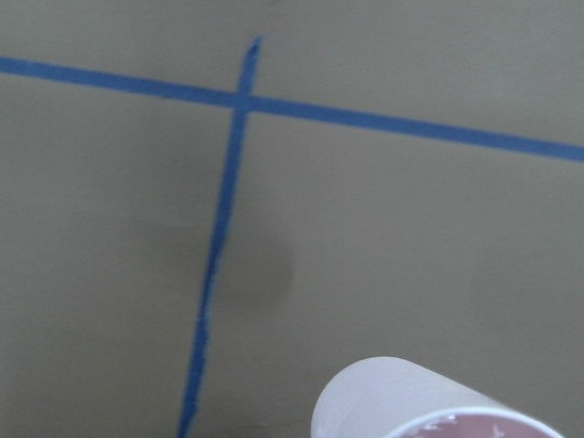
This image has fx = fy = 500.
The depth of the point at <410, 230> is 315 millimeters.
The depth of the point at <324, 65> is 317 millimeters.
The depth of the point at <226, 134> is 312 millimeters.
The depth of the point at <282, 226> is 311 millimeters.
